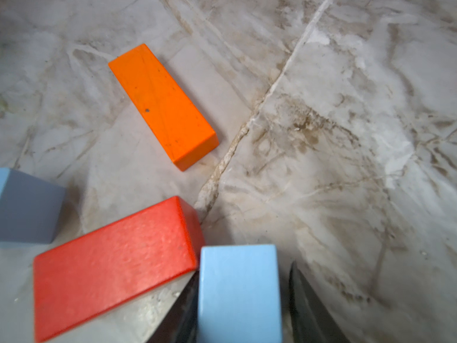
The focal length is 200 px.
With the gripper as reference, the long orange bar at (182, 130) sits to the left.
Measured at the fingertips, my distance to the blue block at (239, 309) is 2.7 cm.
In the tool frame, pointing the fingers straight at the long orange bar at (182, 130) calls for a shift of 3.9 cm to the left and 5.5 cm up.
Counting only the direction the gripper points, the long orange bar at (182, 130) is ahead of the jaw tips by 4.8 cm.
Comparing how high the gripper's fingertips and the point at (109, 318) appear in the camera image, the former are higher.
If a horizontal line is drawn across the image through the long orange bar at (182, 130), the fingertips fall below it.
